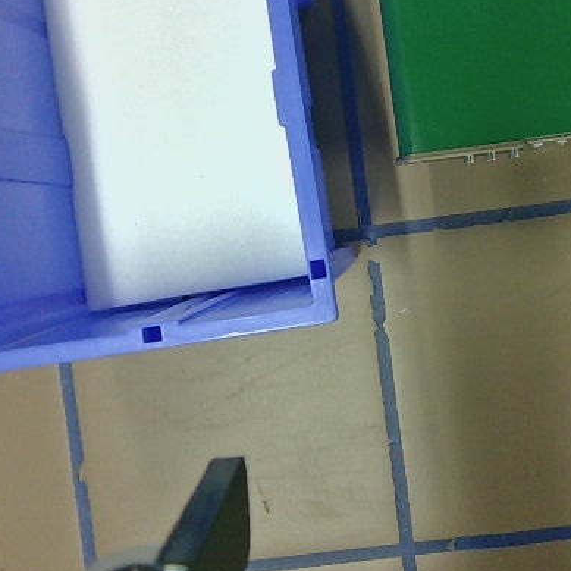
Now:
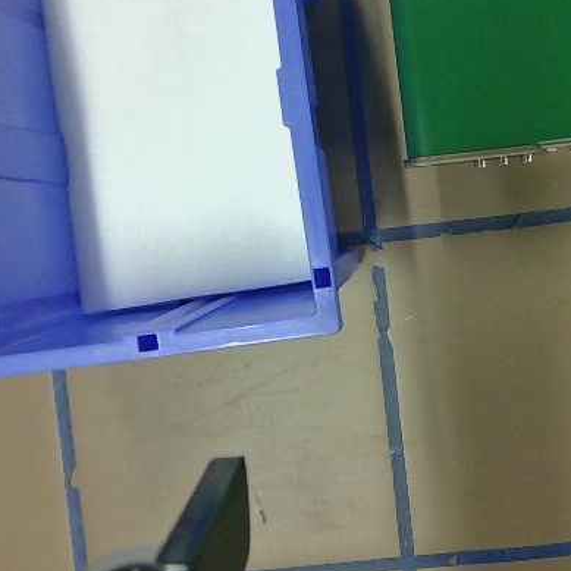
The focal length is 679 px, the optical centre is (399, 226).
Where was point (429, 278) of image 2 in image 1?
[423, 271]
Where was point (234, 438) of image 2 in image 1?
[236, 429]
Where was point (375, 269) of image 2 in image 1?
[370, 264]
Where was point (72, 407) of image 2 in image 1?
[79, 402]
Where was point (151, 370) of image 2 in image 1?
[156, 363]
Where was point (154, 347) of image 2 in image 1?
[158, 338]
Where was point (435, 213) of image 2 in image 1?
[427, 208]
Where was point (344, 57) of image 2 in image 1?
[337, 59]
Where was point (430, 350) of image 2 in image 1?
[425, 341]
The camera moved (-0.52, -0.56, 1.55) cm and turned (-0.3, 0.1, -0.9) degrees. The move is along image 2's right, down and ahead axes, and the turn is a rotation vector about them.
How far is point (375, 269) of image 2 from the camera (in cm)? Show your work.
Same point in image 1: (370, 264)
Lens distortion: small
Without the rotation = (370, 264) rotated by (0.3, -0.1, 0.9) degrees = (368, 260)
Shift in y = 260 - 269 = -9 px, too small to triangulate
Depth by eye ≈ 48.5 cm
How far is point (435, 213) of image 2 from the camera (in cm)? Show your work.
Same point in image 1: (427, 208)
Lens distortion: small
Without the rotation = (427, 208) rotated by (0.3, -0.1, 0.9) degrees = (426, 205)
Shift in x = 426 - 435 = -9 px, too small to triangulate
Depth by eye ≈ 48.2 cm
